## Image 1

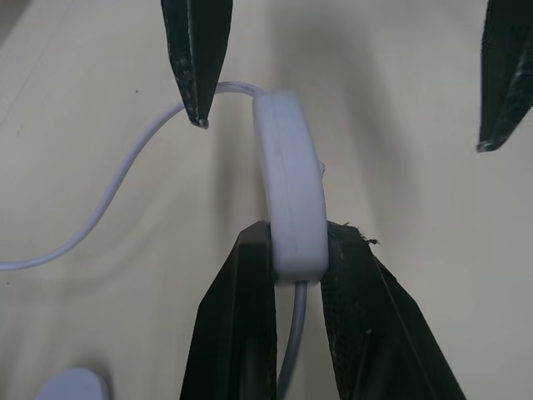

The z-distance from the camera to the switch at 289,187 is 7.7 cm.
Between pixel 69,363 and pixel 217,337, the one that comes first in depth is pixel 217,337.
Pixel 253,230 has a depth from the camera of 8.1 cm.
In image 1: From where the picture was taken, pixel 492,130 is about 8.5 cm away.
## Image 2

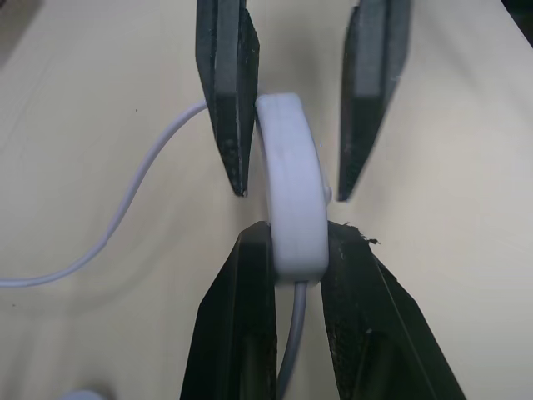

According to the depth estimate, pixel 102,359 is 16.2 cm from the camera.
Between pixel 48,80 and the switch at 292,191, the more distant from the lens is pixel 48,80.
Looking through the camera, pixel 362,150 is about 8.8 cm away.
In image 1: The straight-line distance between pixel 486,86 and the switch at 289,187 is 6.3 cm.
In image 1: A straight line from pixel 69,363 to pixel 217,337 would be 13.6 cm long.
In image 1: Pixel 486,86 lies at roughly 8.9 cm from the camera.
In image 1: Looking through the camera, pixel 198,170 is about 19.4 cm away.
